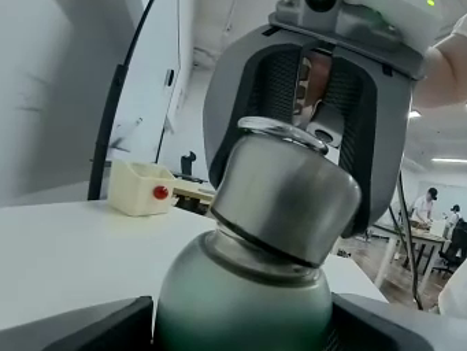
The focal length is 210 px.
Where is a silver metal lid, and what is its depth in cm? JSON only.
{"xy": [285, 189], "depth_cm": 6.6}
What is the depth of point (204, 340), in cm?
6.7
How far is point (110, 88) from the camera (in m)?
0.56
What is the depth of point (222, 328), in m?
0.07
